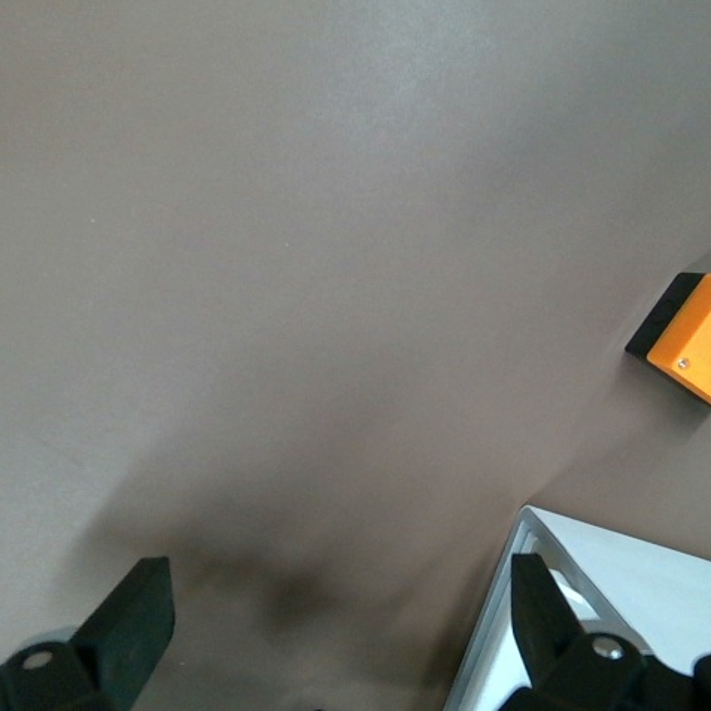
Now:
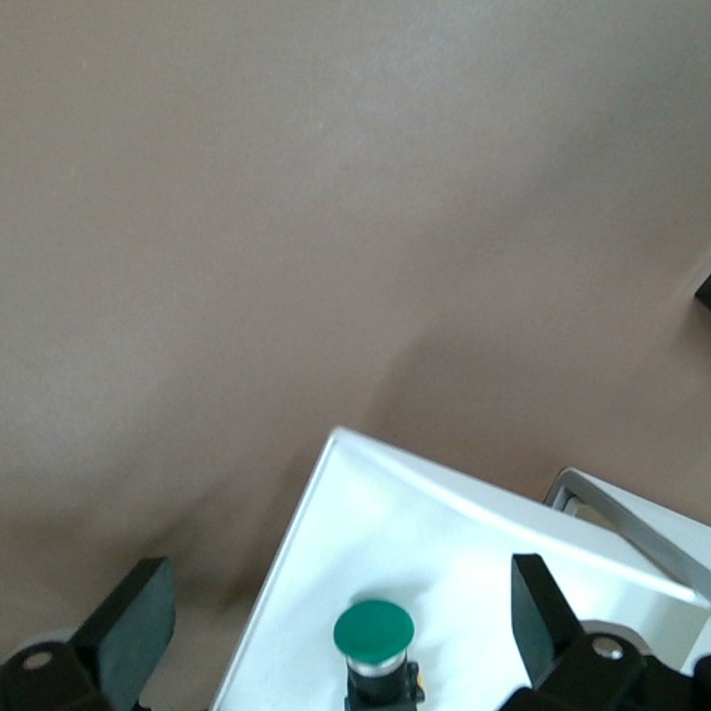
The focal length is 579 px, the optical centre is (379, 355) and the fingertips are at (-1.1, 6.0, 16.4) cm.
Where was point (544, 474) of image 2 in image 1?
[507, 512]
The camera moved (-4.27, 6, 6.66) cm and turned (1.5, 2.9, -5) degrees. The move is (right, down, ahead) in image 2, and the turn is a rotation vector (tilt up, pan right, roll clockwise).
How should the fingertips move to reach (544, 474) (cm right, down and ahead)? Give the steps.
Same point in image 1: (507, 512)
Lens distortion: small
Without the rotation = (507, 512) rotated by (-1.5, -2.9, 5) degrees = (463, 536)
Shift in x = 463 - 544 = -81 px
Pixels from centre = 463 - 379 = 84 px
Depth = (focal length * move right - pixels from centre * move ahead) / shift = (579 * (-4.27) - 84 * 6.66) / (-81) = (-2472.33 - 559.44) / (-81) = -3031.77 / (-81) = 37.4 cm
Right of the camera = (x - centre x) * depth / focal length = (544 - 379) * 37.4 / 579 = 10.7 cm
Down from the camera = (y - centre y) * depth / focal length = (474 - 355) * 37.4 / 579 = 7.7 cm
Offset = (right, down, depth) - fingertips = (10.7, 7.7, 37.4) - (-1.1, 6.0, 16.4) = (11.8, 1.7, 21.0) cm
Would the fingertips close on that exact spot? no
